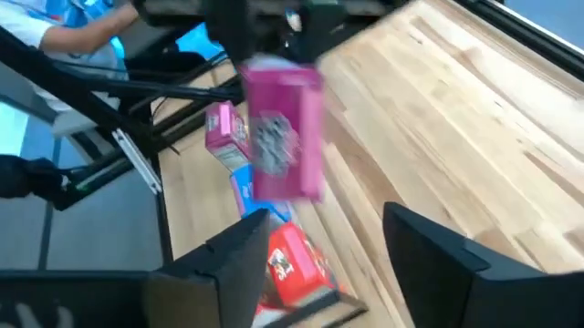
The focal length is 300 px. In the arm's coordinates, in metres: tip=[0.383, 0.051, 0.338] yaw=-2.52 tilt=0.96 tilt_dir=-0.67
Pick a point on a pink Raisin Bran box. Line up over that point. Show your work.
Pink Raisin Bran box: at (225, 136)
Going straight down, the gripper lands at: (404, 308)
Error right in the image ≈ -0.184 m
Error up in the image ≈ 0.203 m
Image right, in the arm's axes = (cos(yaw), sin(yaw)) = (cos(-2.52), sin(-2.52)) = (-0.813, -0.582)
Image up, in the arm's axes = (-sin(yaw), cos(yaw)) = (0.582, -0.813)
Move = error right × image right + error up × image up = -0.184 × (-0.813, -0.582) + 0.203 × (0.582, -0.813) = (0.268, -0.058) m
New position = tip + move = (0.383, 0.051) + (0.268, -0.058) = (0.651, -0.007) m
Length of the move = √(0.268² + (-0.058)²) = 0.274 m
Lined up before moving (within 0.02 m)? 0.274 ≥ 0.02, so no
